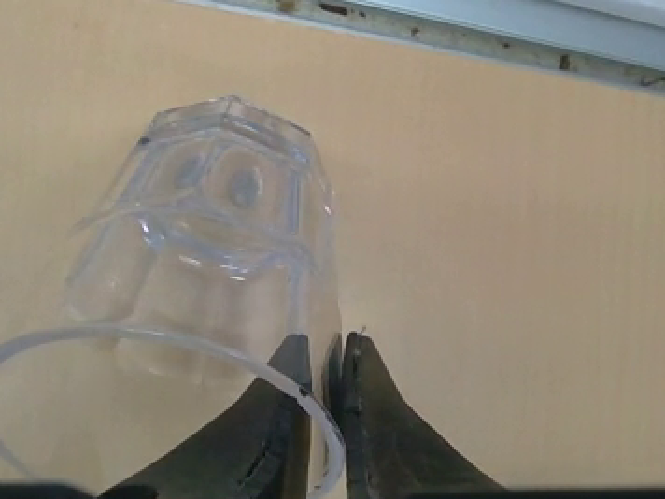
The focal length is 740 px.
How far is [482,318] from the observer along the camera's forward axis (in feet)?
0.772

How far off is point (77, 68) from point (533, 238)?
0.149m

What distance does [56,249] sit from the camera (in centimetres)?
19.9

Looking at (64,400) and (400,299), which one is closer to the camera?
(64,400)

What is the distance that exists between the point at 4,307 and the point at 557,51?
0.208 meters

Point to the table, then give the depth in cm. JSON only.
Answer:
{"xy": [650, 236], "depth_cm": 25.8}

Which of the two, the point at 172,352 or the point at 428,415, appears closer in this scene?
the point at 172,352

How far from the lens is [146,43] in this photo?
8.31 inches

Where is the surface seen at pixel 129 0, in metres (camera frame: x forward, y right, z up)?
(0.211, -0.057, 0.070)

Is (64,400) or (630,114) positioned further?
(630,114)

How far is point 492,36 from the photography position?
0.267 metres

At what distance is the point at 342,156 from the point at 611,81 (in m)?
0.128

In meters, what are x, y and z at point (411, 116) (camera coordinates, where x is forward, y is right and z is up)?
(0.234, 0.025, 0.042)

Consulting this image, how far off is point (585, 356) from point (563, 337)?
0.011 meters

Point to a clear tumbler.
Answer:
(200, 227)

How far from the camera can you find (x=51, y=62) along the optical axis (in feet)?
0.666

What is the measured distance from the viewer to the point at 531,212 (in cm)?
24.4

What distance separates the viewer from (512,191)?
0.243 metres

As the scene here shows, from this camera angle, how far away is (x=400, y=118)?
233 mm
